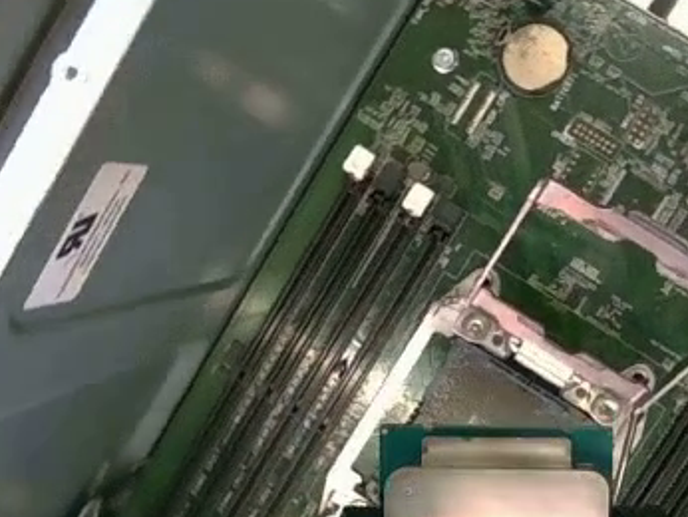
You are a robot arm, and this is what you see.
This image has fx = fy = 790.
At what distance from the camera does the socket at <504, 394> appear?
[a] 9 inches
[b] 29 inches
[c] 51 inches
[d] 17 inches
[a] 9 inches
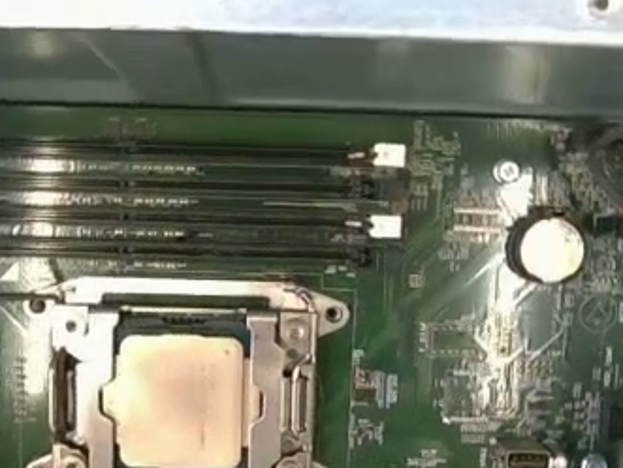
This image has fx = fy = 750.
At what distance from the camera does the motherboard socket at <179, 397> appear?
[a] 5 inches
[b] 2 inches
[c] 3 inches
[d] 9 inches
[d] 9 inches
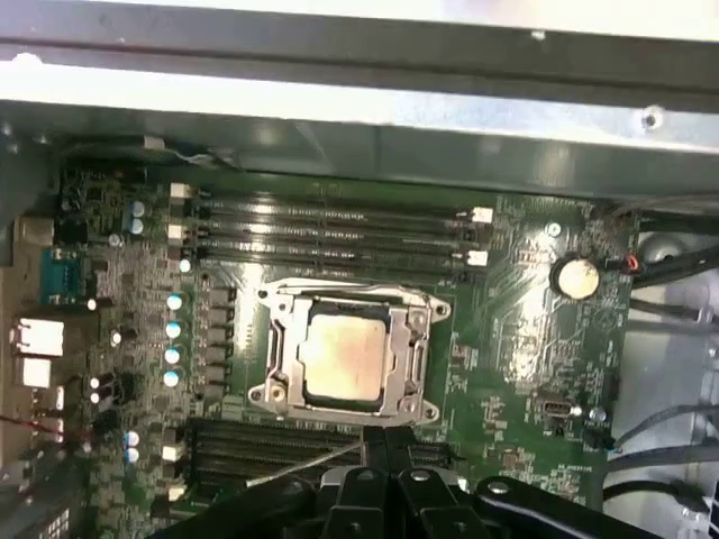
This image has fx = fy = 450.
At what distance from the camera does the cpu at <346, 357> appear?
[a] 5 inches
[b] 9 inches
[b] 9 inches
